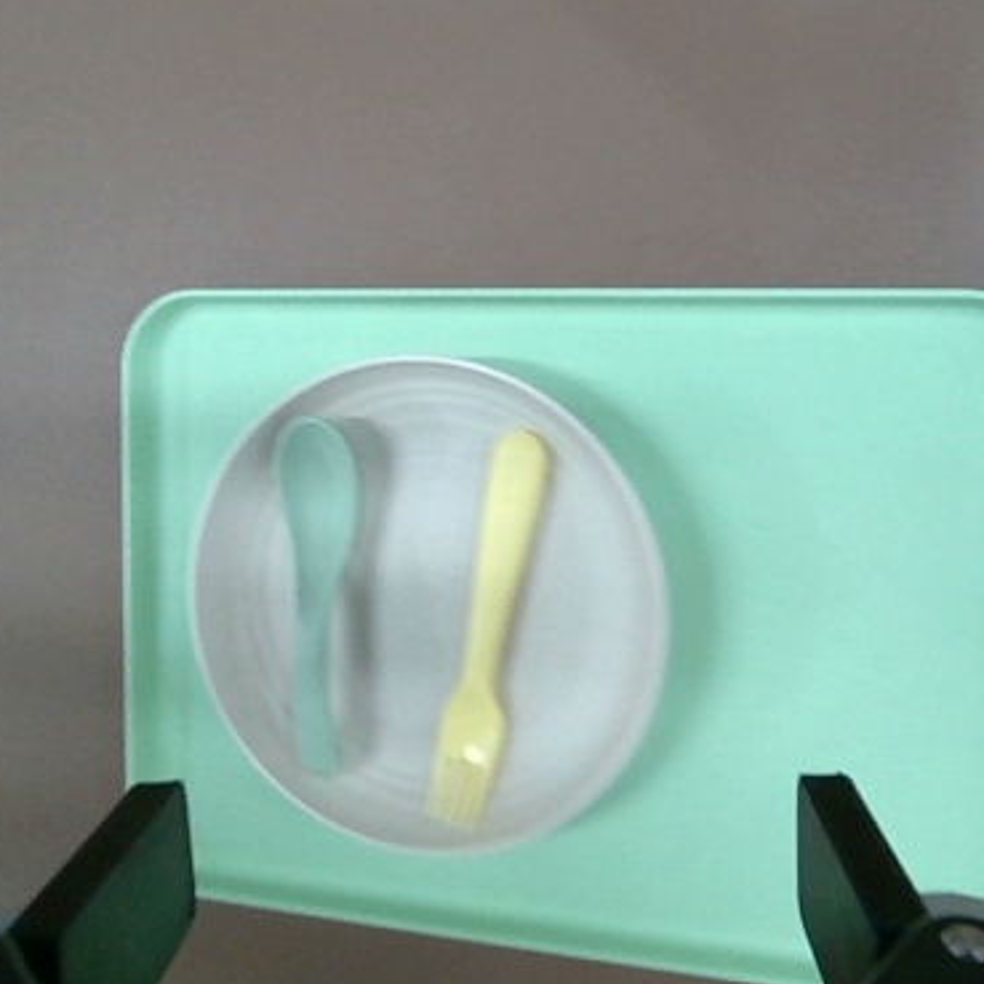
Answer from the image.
Input: Does the end effector have to travel left to line up with the fork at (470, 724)? Write 1 for yes and 0 for no.
Output: 1
Input: In gripper-forward terms, how far away is the plate at (417, 417) from the tips? A rough figure will do.
Output: 26 centimeters
Input: The tray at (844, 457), relative to the gripper: left side or right side?
Output: right
